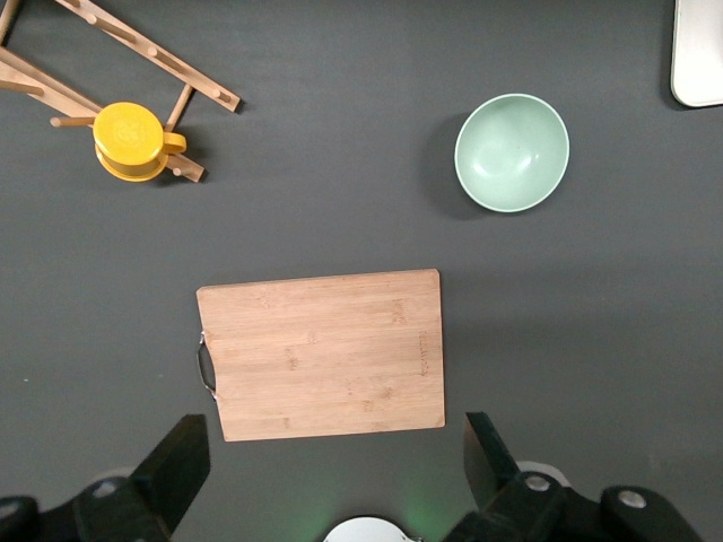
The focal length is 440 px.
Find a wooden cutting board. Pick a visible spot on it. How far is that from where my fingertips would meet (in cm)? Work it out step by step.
Where the fingertips would meet: at (337, 441), depth ~ 16.4 cm
Wooden cutting board: at (330, 355), depth ~ 61.4 cm
Forward = object depth - fingertip depth = 61.4 - 16.4 = 45.0 cm
Right of the fingertips ~ -3.8 cm
Down from the fingertips ~ 4.9 cm
Distance = sqrt(forward**2 + right**2 + down**2) = sqrt(45.0**2 + (-3.8)**2 + 4.9**2) = 45.4 cm
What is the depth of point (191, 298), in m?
0.606
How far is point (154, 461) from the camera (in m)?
0.118
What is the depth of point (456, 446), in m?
0.662
